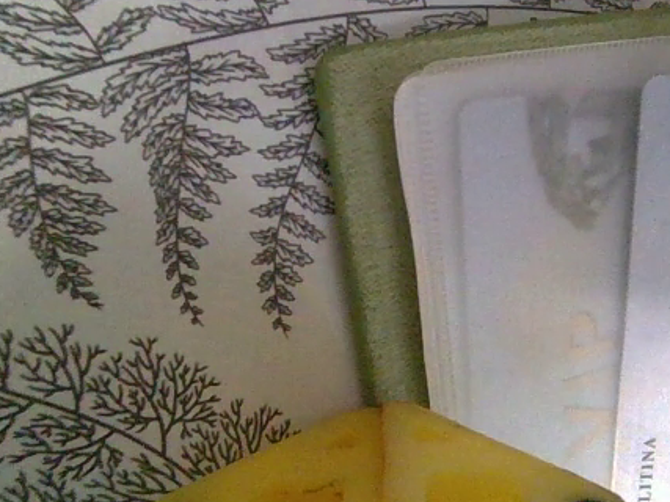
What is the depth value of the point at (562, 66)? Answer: Looks like 8.9 cm.
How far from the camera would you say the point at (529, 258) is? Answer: The point at (529, 258) sits about 9.5 cm away.
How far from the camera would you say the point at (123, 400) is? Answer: I'd say 8.2 cm.
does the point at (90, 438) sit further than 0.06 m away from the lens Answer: Yes.
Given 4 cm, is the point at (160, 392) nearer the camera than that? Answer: No.
